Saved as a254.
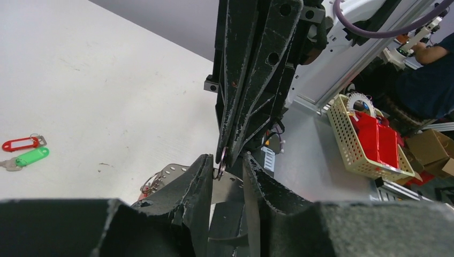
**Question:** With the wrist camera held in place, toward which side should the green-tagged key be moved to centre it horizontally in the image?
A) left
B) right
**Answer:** B) right

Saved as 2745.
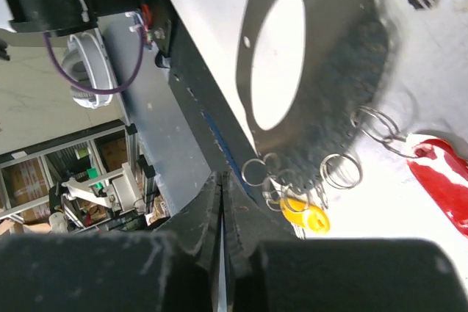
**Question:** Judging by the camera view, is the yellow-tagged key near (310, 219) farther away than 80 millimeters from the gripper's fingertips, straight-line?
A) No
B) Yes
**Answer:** B) Yes

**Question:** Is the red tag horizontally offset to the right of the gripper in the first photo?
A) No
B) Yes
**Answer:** A) No

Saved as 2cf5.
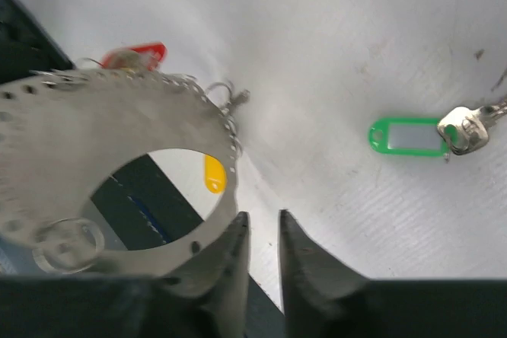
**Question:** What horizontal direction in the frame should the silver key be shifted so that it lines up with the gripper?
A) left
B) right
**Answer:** A) left

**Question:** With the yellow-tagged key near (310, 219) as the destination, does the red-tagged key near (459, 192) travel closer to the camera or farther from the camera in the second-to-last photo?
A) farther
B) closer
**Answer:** A) farther

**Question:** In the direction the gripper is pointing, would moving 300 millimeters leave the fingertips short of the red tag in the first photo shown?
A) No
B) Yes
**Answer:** A) No

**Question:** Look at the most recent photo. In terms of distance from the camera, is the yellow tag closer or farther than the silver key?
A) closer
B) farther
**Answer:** B) farther

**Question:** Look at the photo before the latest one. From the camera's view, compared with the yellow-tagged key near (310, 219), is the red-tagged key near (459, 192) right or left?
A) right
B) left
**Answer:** A) right

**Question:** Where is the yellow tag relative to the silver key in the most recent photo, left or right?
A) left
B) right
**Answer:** A) left

